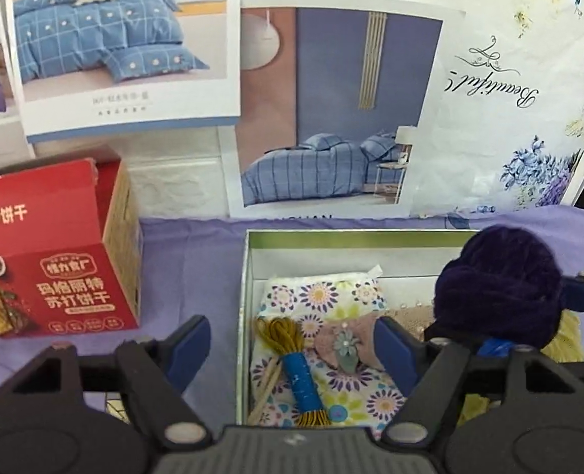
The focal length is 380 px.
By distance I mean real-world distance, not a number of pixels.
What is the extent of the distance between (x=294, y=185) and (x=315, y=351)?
0.173 meters

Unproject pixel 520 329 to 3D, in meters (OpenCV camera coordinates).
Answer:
(0.100, 0.041, 0.140)

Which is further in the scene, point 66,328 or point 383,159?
point 383,159

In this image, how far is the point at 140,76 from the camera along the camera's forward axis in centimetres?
26.9

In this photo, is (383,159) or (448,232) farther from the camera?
(383,159)

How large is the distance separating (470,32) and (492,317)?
27.5cm

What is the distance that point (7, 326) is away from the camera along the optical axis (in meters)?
0.277

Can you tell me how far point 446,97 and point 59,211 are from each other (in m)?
0.358

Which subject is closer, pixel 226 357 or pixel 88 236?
pixel 88 236

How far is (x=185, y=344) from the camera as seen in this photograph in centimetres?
12.2

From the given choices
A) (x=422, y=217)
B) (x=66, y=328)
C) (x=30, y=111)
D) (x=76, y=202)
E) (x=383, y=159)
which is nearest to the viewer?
(x=76, y=202)

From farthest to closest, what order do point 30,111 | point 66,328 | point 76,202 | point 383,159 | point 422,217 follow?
1. point 422,217
2. point 383,159
3. point 66,328
4. point 30,111
5. point 76,202

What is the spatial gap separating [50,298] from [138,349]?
0.236 metres

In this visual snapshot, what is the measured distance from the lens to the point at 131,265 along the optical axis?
0.325 m

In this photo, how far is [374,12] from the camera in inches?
9.75

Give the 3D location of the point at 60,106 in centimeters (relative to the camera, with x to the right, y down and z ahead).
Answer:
(-20.1, -11.2, 26.9)

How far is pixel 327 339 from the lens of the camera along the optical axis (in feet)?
0.995

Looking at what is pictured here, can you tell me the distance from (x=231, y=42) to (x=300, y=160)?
0.141 m

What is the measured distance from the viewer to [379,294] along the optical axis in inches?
13.52

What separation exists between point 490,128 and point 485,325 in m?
0.298

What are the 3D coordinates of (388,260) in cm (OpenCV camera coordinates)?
(9.3, 2.3, 35.6)

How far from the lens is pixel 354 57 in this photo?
0.925 feet

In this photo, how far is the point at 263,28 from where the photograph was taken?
26.4cm
